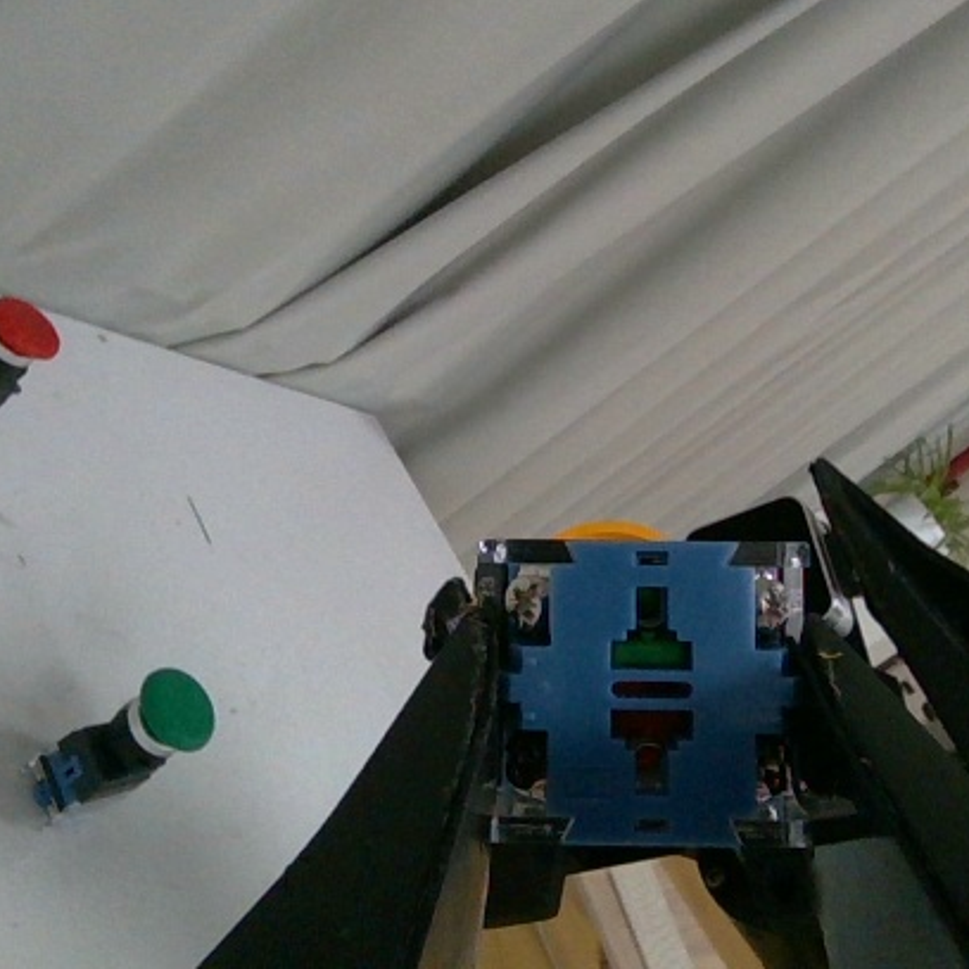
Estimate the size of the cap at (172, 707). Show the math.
Actual span: about 3.3 cm
Endpoints: (141, 691), (211, 727)
Span in the image = sqrt((211 - 141)^2 + (727 - 691)^2) = 79 px
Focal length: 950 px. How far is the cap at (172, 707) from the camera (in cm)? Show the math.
Distance from the camera = focal length * actual span / span in the image = 950 * 3.3 / 79 = 39.7 cm
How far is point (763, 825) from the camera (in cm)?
9.1
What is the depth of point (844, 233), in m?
1.052
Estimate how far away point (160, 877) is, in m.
0.420
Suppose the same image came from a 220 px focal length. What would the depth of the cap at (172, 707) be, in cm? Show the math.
Distance from the camera = focal length * actual span / span in the image = 220 * 3.3 / 79 = 9.2 cm
